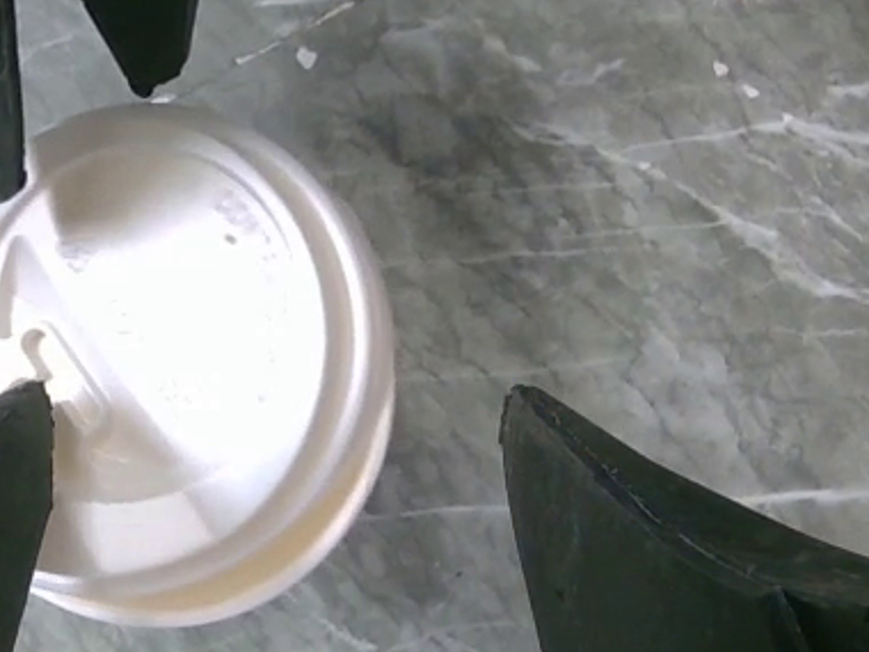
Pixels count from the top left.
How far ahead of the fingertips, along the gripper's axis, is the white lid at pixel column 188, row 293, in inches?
0.6 inches
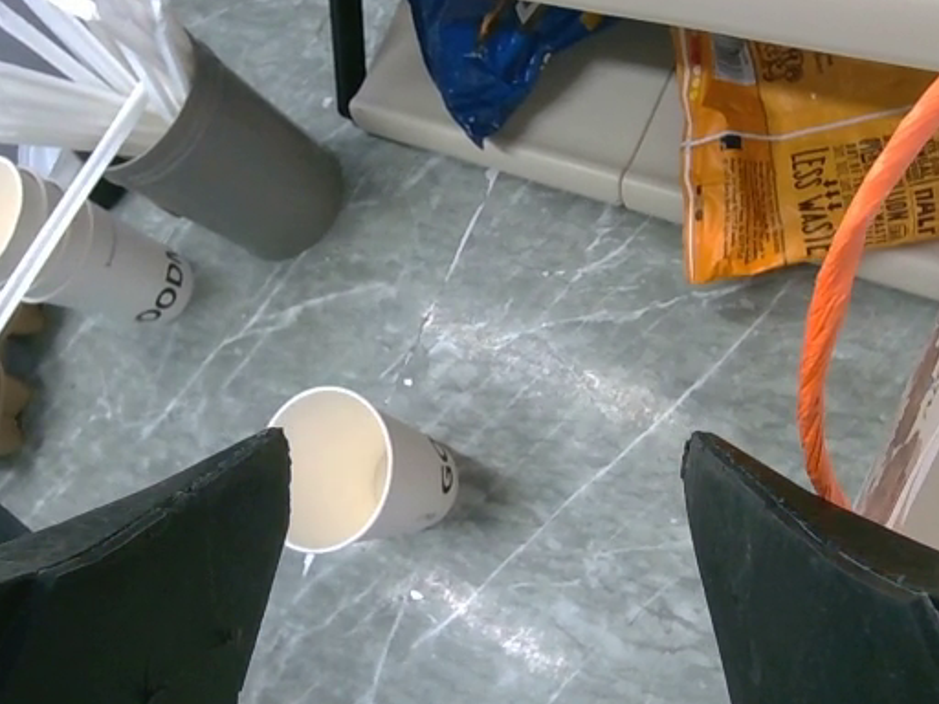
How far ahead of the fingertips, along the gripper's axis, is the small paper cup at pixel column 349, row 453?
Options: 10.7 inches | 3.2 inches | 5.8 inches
5.8 inches
